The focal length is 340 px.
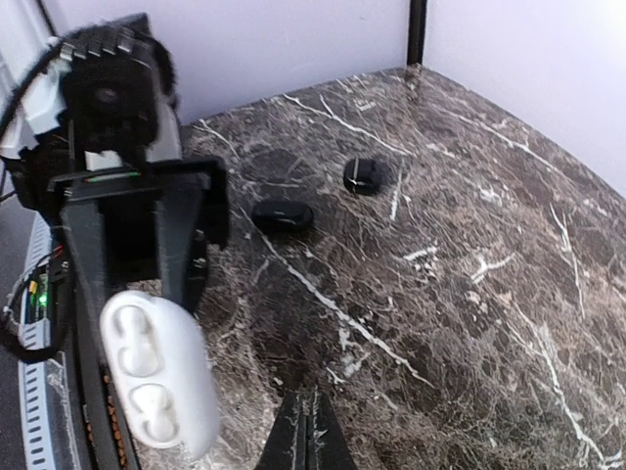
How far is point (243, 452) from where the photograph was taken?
214mm

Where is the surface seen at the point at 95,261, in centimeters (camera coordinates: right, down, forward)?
(-8.9, 1.1, 12.4)

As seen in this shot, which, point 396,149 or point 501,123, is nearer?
point 396,149

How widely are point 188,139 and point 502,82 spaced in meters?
0.60

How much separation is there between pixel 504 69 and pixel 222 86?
0.55 metres

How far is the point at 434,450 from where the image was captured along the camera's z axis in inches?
7.98

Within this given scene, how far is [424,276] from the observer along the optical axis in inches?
12.16

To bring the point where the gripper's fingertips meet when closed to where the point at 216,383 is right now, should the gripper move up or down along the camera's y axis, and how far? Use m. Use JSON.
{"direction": "down", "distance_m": 0.070}

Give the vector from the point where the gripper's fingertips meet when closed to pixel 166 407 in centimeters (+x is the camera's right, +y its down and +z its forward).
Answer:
(-5.0, 1.0, 1.0)

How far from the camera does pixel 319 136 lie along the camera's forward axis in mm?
481

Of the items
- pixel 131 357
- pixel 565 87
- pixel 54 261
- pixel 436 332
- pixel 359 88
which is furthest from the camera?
pixel 359 88

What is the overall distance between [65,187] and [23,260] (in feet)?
1.11

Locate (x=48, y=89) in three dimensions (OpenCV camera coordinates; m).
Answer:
(-0.193, -0.110, 0.185)

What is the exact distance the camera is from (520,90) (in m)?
0.51

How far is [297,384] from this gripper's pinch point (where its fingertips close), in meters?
0.17

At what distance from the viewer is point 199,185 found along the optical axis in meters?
0.16

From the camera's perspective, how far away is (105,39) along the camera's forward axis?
8.6cm

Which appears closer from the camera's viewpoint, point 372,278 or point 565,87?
point 372,278

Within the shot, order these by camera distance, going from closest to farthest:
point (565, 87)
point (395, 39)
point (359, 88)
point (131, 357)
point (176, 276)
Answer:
point (131, 357) < point (176, 276) < point (565, 87) < point (359, 88) < point (395, 39)

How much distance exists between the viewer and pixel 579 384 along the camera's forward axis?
21.2 centimetres

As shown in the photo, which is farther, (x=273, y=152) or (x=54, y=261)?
(x=273, y=152)

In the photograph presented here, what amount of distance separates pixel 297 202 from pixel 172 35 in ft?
1.28

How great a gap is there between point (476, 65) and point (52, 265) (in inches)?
32.18

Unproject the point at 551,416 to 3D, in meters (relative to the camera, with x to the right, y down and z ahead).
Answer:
(0.209, 0.152, 0.200)

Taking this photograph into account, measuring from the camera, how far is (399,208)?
0.37 m

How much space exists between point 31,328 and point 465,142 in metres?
0.63

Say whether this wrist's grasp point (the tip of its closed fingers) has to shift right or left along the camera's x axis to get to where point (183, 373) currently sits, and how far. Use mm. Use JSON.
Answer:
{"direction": "left", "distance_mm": 40}
